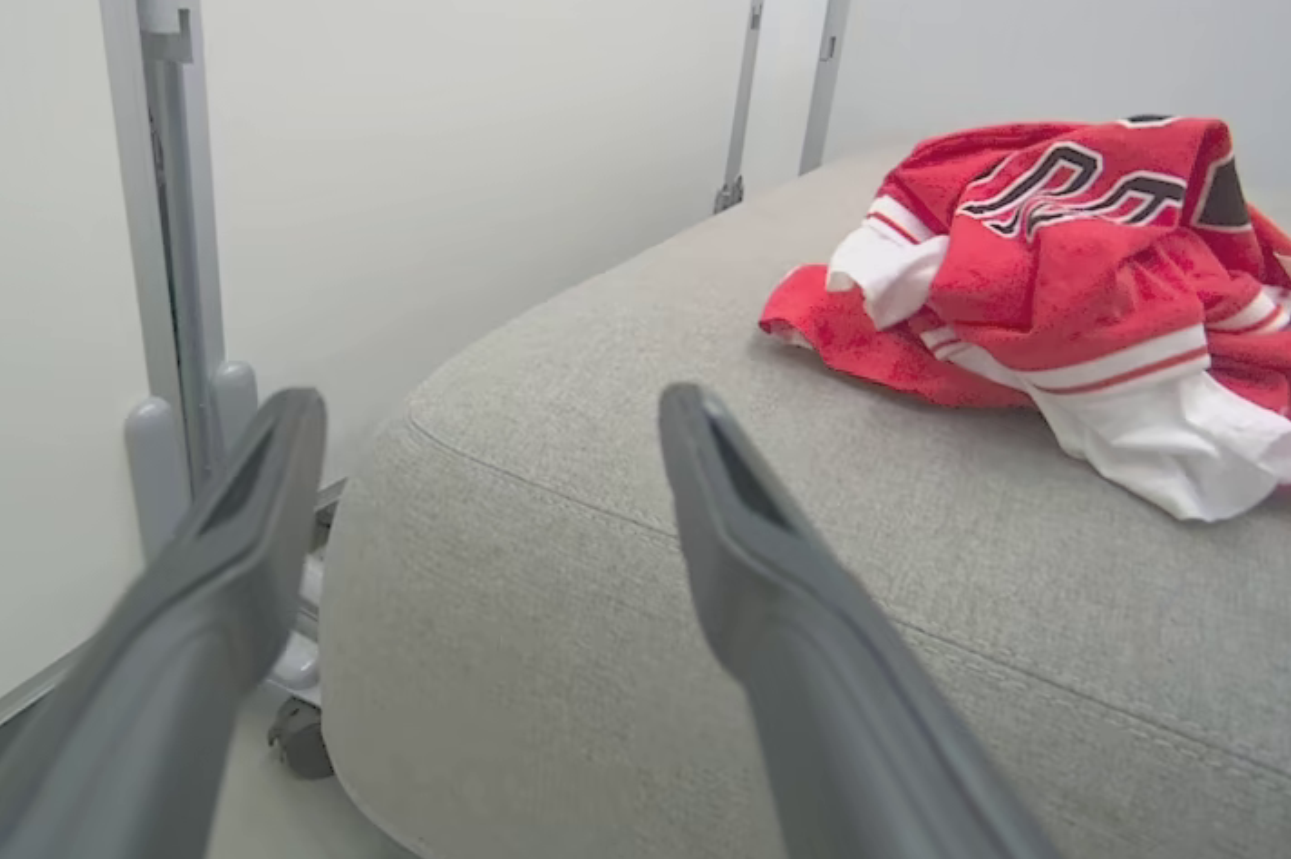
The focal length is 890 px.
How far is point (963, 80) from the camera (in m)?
1.219
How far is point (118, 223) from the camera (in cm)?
57.6
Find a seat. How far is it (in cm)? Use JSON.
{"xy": [568, 691], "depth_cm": 35.9}
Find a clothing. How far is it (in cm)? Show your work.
Pixel: (1099, 285)
Endpoints: (1067, 452), (1211, 119)
Size in the image = √((1211 − 1067)² + (452 − 119)²) = 363 px
Physical size ≈ 13.8 cm
Distance = focal length × physical size / size in the image = 890 × 13.8 / 363 = 33.8 cm
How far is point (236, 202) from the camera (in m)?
0.659
